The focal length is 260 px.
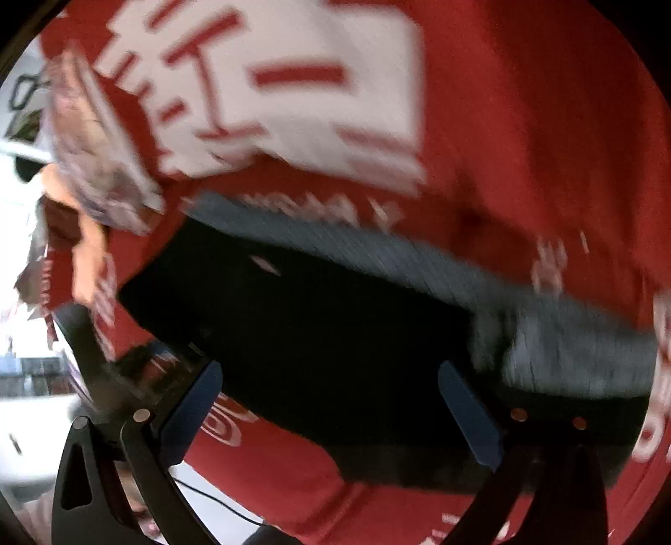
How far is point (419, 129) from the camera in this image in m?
0.12

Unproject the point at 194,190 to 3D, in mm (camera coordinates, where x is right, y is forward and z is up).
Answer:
(-198, 324, 139)

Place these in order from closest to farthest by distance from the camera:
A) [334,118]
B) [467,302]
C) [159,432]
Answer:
[159,432] → [334,118] → [467,302]

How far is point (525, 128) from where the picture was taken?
0.288 feet

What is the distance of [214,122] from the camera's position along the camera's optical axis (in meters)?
0.18

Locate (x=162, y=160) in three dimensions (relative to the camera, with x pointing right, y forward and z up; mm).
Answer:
(-225, 264, 168)

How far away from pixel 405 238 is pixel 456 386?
164 millimetres

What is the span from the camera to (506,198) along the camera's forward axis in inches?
5.36

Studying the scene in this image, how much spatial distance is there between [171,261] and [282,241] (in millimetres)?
171

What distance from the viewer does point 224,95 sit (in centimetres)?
14.9

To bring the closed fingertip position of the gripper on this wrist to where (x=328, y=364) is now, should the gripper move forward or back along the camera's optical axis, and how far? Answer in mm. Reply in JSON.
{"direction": "forward", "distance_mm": 86}

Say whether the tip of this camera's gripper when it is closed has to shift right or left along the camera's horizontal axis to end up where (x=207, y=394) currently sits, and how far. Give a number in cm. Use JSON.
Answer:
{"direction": "left", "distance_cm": 5.3}

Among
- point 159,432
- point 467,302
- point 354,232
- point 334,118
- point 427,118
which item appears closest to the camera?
point 159,432

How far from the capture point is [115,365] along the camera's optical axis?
0.618ft

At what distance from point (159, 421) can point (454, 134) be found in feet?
0.61

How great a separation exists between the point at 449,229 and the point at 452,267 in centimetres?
4.3

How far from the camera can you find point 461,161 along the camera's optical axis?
0.13 metres

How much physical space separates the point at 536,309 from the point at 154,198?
50.8cm

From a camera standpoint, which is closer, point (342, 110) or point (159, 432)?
point (159, 432)

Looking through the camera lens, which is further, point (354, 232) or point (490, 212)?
point (354, 232)

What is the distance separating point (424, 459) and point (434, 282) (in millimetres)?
161

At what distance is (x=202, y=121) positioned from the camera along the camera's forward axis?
0.18m

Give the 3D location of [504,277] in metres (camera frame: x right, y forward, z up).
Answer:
(0.164, 0.202, 0.007)

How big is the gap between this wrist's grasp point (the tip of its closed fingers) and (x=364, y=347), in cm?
8.6

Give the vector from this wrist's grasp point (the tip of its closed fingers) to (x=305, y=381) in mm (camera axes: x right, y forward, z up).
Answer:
(-23, 91, -50)

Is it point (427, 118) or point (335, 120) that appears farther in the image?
point (335, 120)

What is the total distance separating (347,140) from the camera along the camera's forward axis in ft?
0.49
